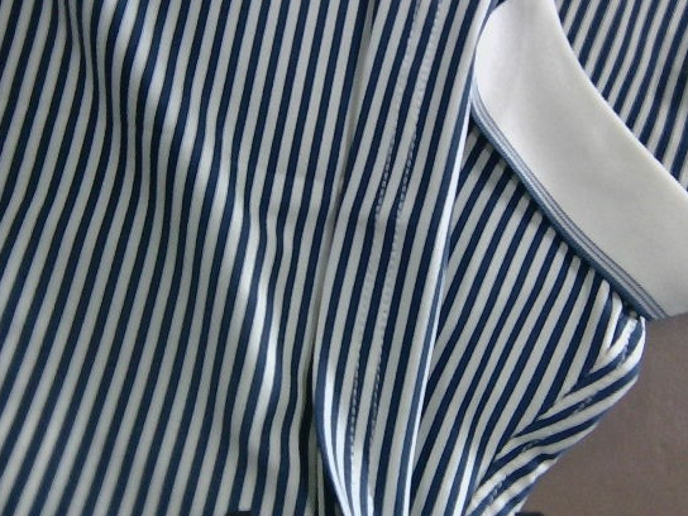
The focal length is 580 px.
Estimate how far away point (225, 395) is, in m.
0.17
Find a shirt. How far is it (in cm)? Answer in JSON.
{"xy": [304, 238], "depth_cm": 18.2}
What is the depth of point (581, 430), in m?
0.18
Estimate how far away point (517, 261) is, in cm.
19.0
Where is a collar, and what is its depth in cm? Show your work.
Pixel: (611, 197)
Endpoints: (541, 206), (636, 139)
Apparent span = √((636 − 541)² + (206 − 139)²) = 116 px
Physical span ≈ 3.9 cm
Depth = focal length × physical span / apparent span = 580 × 3.9 / 116 = 19.5 cm
